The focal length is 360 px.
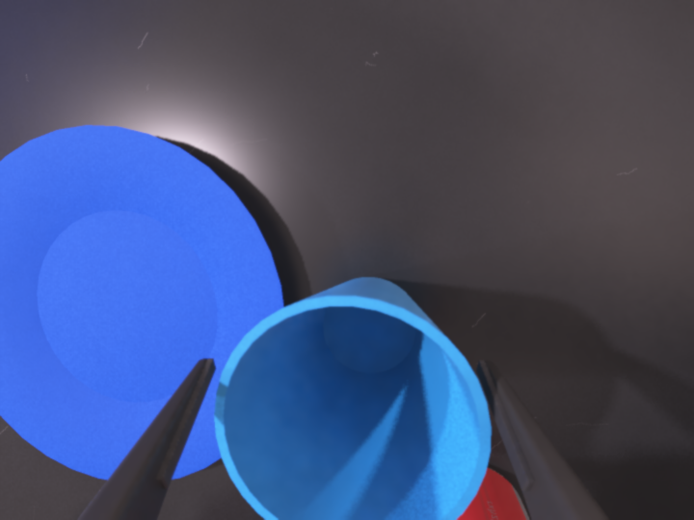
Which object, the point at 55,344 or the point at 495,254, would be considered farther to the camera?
the point at 55,344

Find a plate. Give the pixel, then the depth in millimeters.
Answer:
(120, 291), 217 millimeters

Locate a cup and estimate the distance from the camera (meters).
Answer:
(352, 411), 0.171 meters

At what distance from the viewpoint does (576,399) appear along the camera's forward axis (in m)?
0.19

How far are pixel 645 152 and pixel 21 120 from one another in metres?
0.35

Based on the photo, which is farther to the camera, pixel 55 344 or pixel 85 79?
pixel 55 344

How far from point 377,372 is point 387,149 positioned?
12.3 centimetres

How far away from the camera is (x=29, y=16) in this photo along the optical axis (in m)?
0.21

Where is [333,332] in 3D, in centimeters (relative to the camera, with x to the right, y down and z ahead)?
(-0.7, 4.1, 20.3)

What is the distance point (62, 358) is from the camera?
0.750ft

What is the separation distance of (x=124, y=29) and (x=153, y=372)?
0.657 feet

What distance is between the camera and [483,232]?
189 mm

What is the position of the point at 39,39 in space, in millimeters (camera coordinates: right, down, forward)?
(-179, -128, 207)

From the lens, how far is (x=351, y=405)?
0.17 meters

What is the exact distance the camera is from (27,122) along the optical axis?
0.21 m

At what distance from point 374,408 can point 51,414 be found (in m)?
0.21

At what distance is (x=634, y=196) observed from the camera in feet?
0.58

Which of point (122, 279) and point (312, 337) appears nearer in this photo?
point (312, 337)

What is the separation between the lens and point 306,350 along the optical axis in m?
0.18
